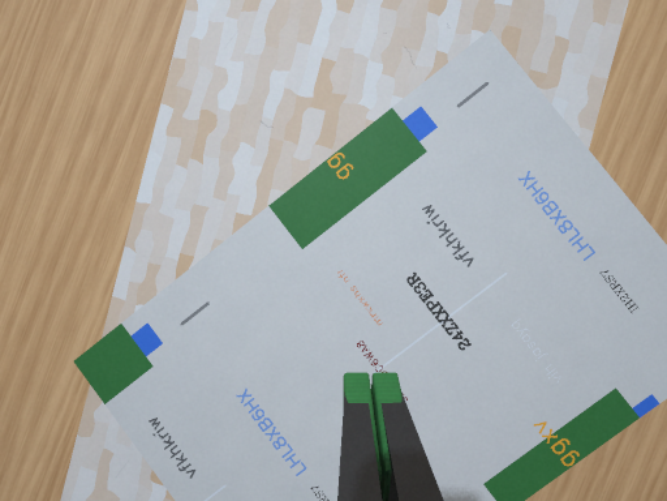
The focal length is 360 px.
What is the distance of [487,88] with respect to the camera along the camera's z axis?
0.19 meters

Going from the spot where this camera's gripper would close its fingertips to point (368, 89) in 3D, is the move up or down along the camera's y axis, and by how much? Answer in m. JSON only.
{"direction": "up", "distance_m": 0.125}

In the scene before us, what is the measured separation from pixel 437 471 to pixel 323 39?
0.800ft

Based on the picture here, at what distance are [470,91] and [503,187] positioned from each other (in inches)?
2.14

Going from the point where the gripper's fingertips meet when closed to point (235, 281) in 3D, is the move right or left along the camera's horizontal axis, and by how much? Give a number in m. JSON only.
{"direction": "left", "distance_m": 0.065}

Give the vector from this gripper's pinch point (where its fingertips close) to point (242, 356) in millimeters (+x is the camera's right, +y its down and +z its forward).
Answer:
(-60, 22, 105)

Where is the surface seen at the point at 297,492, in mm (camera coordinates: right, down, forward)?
(-20, 134, 199)

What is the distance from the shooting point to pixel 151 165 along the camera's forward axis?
0.671ft

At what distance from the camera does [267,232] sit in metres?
0.20

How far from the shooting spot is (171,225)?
20.4cm

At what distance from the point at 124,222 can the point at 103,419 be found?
0.11 meters

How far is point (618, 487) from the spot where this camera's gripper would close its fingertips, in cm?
19.0

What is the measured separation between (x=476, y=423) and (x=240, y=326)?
13.9cm

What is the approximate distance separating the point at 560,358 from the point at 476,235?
0.258 feet

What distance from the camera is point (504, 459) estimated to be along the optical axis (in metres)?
0.19

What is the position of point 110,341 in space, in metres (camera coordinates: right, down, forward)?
(-0.128, 0.052, 0.206)

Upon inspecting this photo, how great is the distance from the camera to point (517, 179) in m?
0.19

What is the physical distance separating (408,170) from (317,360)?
11.6cm

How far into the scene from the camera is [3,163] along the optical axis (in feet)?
0.69

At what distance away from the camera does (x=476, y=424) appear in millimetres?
193

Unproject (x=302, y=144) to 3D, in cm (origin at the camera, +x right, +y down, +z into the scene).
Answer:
(-1.7, -5.9, 19.9)

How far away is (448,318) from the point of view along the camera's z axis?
0.19 m
